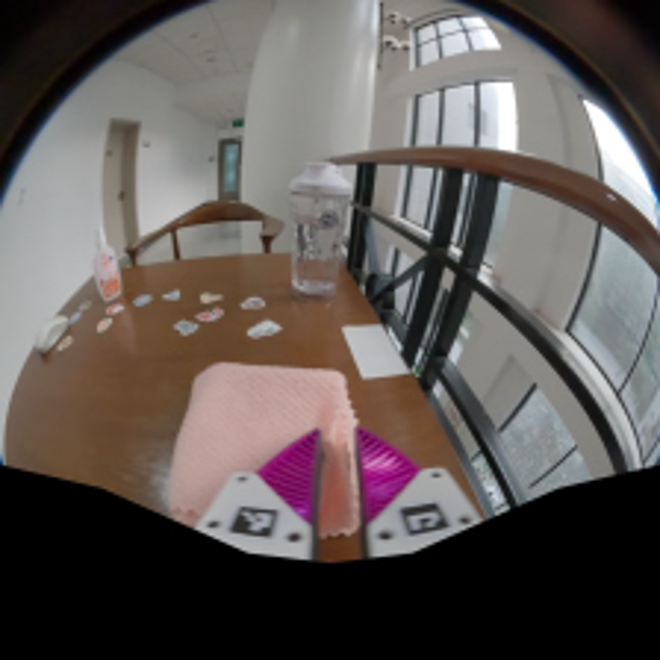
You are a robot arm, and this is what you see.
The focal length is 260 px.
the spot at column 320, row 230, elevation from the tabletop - 0.117 m
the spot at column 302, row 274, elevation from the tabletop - 0.045 m
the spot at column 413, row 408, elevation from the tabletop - 0.000 m
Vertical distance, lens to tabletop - 0.197 m
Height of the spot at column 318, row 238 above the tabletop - 0.105 m
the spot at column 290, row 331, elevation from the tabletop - 0.000 m
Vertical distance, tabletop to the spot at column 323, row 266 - 0.061 m
